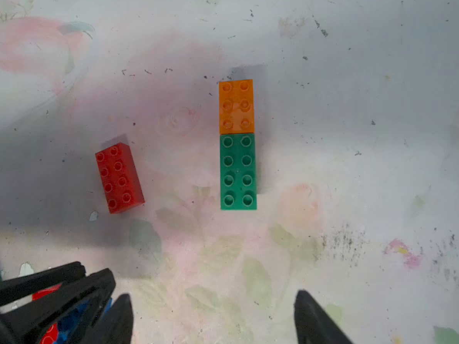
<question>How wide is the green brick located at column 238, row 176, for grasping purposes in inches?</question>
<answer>1.2 inches</answer>
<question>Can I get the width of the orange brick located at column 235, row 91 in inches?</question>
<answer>1.2 inches</answer>
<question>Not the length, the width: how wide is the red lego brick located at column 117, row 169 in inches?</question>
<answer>1.4 inches</answer>
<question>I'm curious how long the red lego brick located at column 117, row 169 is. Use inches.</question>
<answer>2.6 inches</answer>
